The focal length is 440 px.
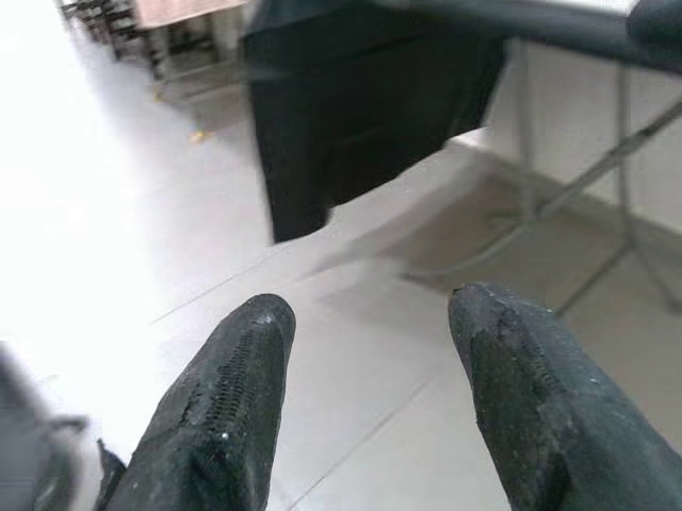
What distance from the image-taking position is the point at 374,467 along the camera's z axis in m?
0.837

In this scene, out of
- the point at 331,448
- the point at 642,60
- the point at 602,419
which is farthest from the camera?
the point at 331,448

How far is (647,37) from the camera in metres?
0.356

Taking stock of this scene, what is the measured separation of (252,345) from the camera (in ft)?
0.252

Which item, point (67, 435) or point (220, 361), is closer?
point (220, 361)

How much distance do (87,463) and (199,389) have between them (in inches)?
39.27

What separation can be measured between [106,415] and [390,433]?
598 mm

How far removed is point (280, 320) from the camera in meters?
0.089

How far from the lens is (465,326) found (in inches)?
3.48

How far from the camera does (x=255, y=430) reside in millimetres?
69

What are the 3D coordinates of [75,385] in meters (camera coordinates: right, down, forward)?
(-0.606, 0.298, 0.969)

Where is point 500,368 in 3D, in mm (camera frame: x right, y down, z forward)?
(26, 20, 74)

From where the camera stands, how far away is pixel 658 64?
14.15 inches

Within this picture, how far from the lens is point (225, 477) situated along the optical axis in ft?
0.202

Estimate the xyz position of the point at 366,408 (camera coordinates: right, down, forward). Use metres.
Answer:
(0.043, 0.327, 0.916)

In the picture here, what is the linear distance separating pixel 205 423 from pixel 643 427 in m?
0.059

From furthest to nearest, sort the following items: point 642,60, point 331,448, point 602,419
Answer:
point 331,448 > point 642,60 > point 602,419

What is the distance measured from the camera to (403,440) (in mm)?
871

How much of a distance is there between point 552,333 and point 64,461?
3.472 ft

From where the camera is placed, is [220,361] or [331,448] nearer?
[220,361]

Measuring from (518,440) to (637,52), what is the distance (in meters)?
0.419

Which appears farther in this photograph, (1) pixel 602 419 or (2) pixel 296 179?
(2) pixel 296 179

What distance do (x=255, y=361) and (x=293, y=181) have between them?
925 mm
